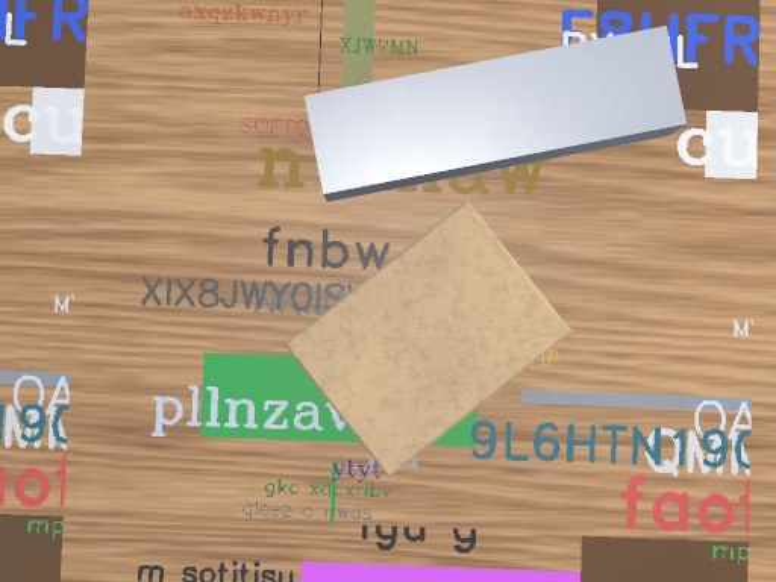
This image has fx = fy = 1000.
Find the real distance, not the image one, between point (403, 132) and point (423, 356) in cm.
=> Roughly 6.5 centimeters
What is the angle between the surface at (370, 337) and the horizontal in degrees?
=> Roughly 0 degrees
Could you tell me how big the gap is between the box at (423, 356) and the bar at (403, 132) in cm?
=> Roughly 1.0 centimeters
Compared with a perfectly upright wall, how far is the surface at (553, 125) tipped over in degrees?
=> Roughly 90 degrees
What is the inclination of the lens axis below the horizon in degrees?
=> Roughly 88 degrees
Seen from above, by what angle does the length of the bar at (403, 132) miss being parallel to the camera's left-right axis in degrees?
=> Roughly 11 degrees
